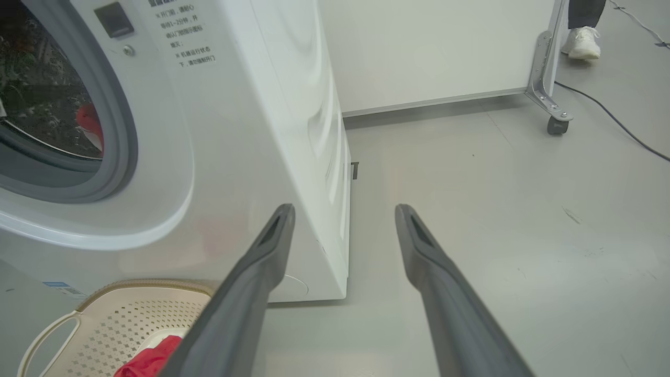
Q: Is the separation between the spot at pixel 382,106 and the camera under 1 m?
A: yep
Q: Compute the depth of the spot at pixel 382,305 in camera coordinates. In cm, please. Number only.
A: 43.1
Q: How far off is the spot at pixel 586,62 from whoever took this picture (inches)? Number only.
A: 36.1
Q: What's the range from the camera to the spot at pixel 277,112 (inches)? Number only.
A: 9.1
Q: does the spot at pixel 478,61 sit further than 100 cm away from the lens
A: nope
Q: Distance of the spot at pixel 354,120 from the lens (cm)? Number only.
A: 93.5
